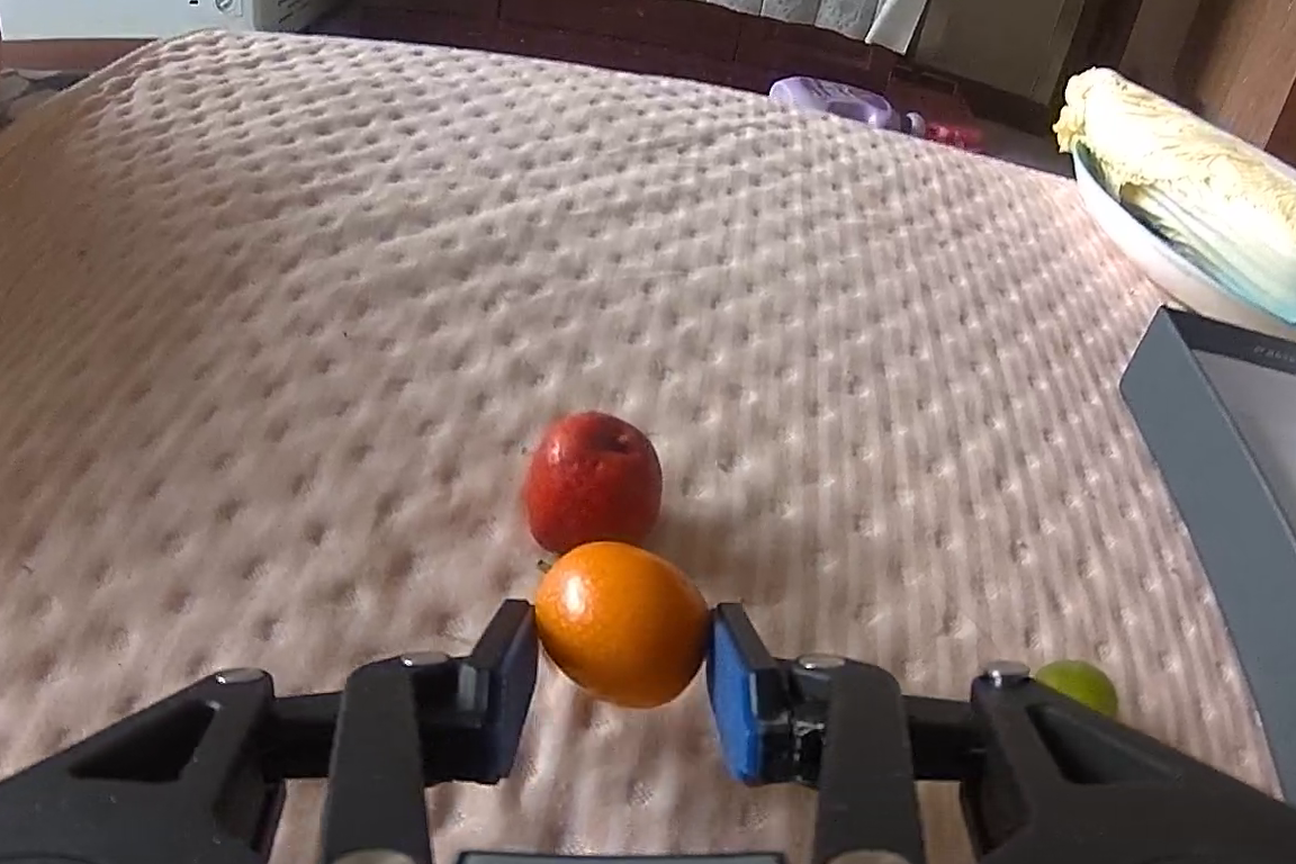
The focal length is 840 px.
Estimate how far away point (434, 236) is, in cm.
30.1
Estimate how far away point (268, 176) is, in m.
0.320
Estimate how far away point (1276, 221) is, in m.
0.336
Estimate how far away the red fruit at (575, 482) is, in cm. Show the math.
True span ≈ 3.3 cm
Opposite edges: (523, 489), (660, 471)
Span in the image = √((660 − 523)² + (489 − 471)²) = 138 px
Distance from the camera = focal length × true span / span in the image = 840 × 3.3 / 138 = 20.1 cm
